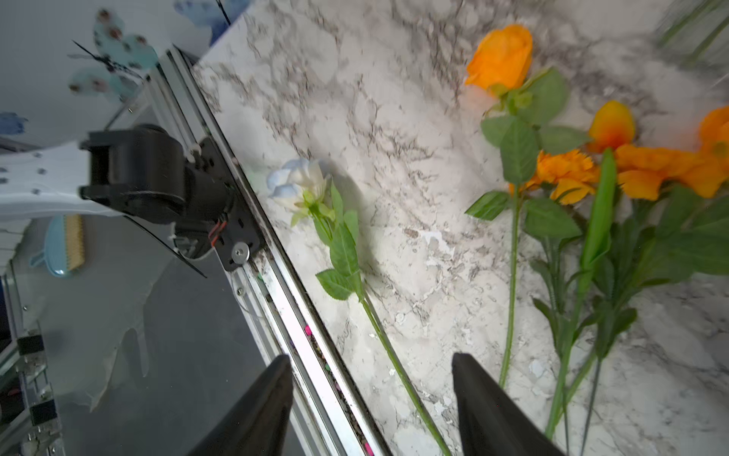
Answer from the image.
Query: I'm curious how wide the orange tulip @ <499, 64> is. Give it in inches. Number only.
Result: 2.0
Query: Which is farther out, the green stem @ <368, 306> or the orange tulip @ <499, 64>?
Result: green stem
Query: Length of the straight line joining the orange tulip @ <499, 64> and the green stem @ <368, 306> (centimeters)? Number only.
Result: 27.5
